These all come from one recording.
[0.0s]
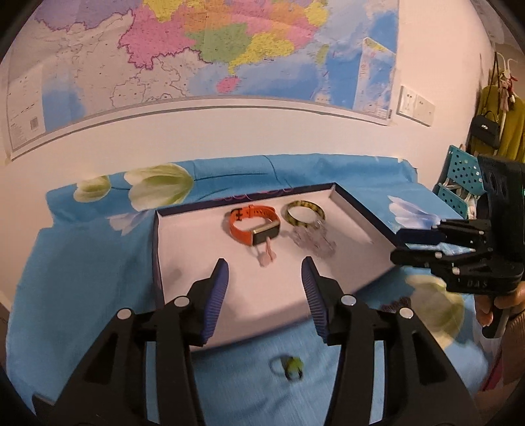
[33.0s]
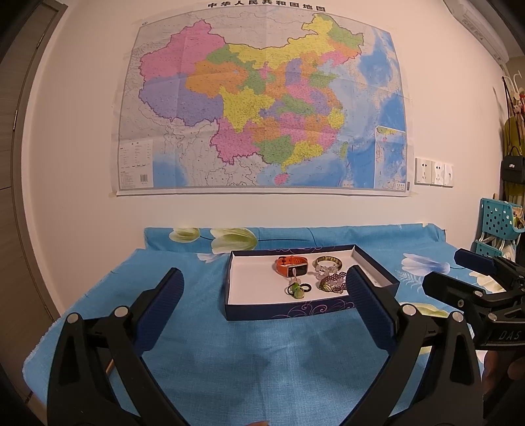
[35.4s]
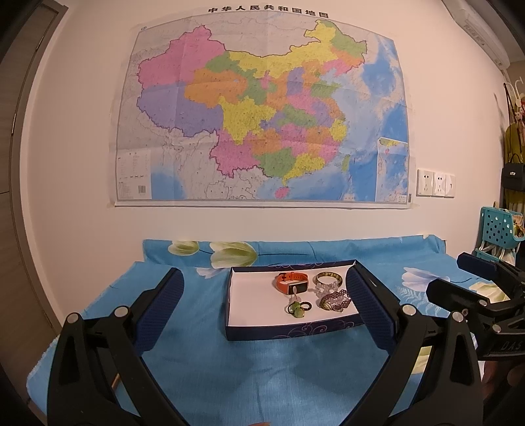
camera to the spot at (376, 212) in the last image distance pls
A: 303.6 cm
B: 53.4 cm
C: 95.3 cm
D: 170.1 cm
B
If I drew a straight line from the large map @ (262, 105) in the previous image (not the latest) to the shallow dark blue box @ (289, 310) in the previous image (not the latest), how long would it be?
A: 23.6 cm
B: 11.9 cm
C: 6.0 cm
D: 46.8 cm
D
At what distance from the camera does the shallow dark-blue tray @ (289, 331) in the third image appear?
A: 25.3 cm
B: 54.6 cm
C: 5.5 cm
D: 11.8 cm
A
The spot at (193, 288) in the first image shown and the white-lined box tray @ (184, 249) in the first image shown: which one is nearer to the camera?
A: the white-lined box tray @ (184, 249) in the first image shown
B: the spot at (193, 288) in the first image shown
B
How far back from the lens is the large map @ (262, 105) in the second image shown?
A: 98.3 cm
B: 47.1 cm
B
